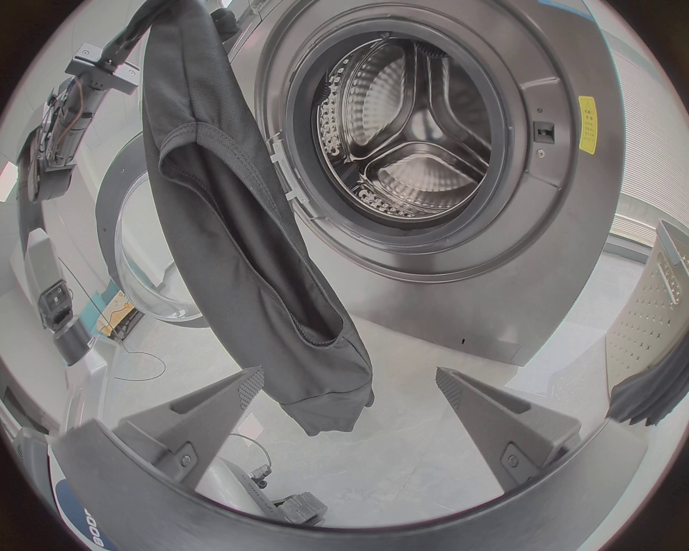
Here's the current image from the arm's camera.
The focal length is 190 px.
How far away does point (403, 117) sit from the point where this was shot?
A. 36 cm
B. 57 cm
A
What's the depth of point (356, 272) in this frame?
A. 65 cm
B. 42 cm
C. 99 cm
B
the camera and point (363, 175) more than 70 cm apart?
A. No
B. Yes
A
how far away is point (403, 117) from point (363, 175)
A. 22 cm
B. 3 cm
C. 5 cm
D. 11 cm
A
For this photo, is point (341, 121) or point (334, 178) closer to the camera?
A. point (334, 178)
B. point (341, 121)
A
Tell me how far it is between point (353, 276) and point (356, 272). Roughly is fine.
2 cm
